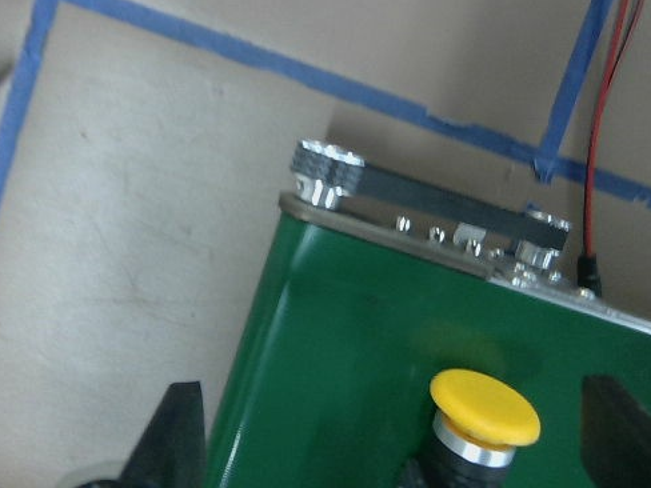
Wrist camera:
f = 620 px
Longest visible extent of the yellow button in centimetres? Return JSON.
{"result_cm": 4.1}
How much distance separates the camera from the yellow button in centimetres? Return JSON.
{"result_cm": 22.1}
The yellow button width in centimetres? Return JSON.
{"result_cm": 2.4}
